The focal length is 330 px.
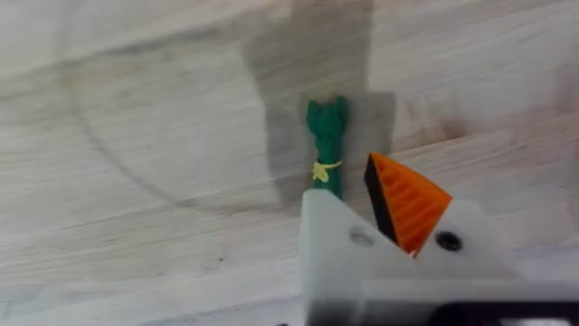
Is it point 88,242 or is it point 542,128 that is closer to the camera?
point 542,128

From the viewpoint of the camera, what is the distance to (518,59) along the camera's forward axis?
0.26 meters

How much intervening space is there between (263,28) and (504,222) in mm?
285

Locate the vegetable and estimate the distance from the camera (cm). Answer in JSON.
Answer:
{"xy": [327, 148], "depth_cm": 26.9}

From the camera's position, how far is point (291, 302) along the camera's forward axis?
1.117 feet

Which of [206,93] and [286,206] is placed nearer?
[206,93]

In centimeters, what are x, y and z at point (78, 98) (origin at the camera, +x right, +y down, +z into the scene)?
(-17.1, -5.6, 26.9)

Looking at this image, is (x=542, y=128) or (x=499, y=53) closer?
(x=499, y=53)

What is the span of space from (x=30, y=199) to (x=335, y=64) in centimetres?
29.8

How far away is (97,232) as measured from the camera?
0.32 metres

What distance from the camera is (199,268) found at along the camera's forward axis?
1.073 feet

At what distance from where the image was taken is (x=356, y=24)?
0.25m

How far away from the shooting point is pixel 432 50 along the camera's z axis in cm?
26.0

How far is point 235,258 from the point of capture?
324 millimetres

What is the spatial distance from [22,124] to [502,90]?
1.320ft

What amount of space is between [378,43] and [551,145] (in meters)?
0.18

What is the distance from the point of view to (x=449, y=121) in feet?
0.93

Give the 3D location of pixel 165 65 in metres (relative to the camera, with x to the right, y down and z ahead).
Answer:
(-0.096, -0.079, 0.260)
